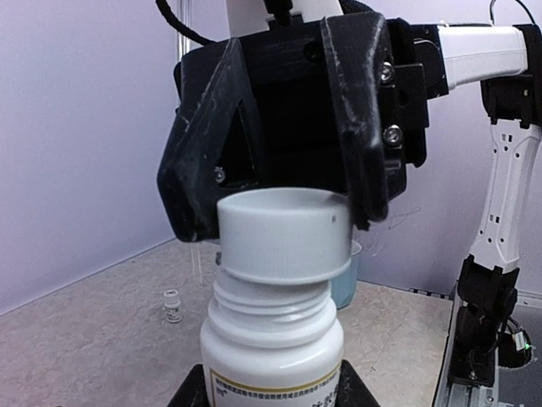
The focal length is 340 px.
**Question:** In this picture, how far from the camera is pixel (x=184, y=257)?
**Answer:** 0.783 metres

**Question:** Okay, how far behind pixel (x=446, y=37) does pixel (x=111, y=146) sit?
**Answer:** 0.488 metres

**Question:** Work out how far pixel (x=355, y=54) is from the camera's viewpoint.
**Answer:** 0.074 metres

**Question:** Depth reading at pixel (x=252, y=331)?
**Answer:** 0.062 metres

**Question:** how far pixel (x=192, y=300) from pixel (x=501, y=164)
**Answer:** 0.553 metres

**Question:** Of pixel (x=192, y=300) and pixel (x=501, y=164), which lies nearer to the camera?
**Answer:** pixel (x=501, y=164)

